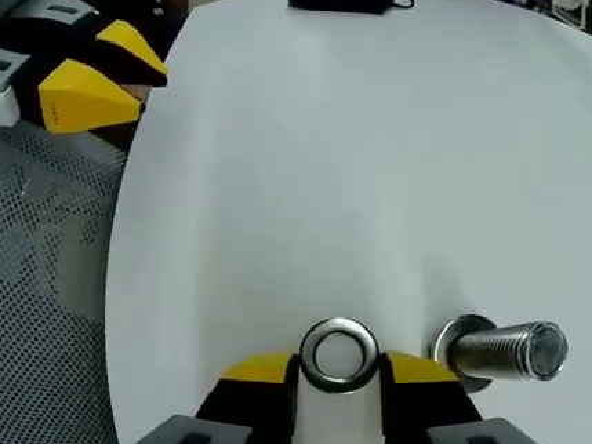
**Question:** How far into the scene is the washer near (x=340, y=356), counting from the camera? Give it in meters.
**Answer:** Around 0.12 m.

**Question:** how far between the washer near (x=340, y=356) and the point at (x=331, y=174)
Give it in meters.
**Answer:** Around 0.10 m.

**Question:** Please determine whether the point at (x=574, y=273) is closer to the camera than the stud near (x=502, y=350). (yes/no)
**Answer:** No.

**Question:** How far away from the viewer does the point at (x=504, y=265) sit? Give it in meters.
**Answer:** Around 0.13 m.

**Question:** Is the point at (x=447, y=244) or the point at (x=129, y=148) the nearer one?
**Answer:** The point at (x=447, y=244).

**Question:** How much distance separates the camera from the point at (x=331, y=174)? Give it in meters.
**Answer:** Around 0.16 m.

**Question:** Tell me the distance from the viewpoint to the point at (x=464, y=361). Give it in meters.
**Answer:** Around 0.09 m.

